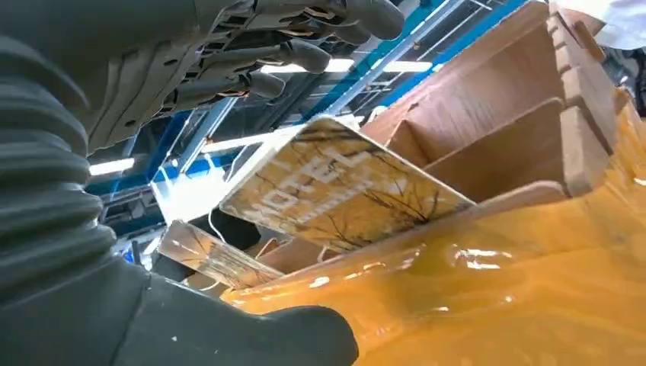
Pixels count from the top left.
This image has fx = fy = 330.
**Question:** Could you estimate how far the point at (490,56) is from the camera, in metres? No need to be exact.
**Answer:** 0.18 metres

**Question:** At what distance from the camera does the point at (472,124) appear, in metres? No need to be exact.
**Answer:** 0.19 metres

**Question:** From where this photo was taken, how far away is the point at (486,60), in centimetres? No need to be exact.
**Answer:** 18 centimetres

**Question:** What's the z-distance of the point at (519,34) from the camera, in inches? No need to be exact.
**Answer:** 7 inches

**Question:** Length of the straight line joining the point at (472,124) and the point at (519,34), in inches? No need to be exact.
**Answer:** 2 inches

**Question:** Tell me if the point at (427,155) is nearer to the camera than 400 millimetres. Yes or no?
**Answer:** yes

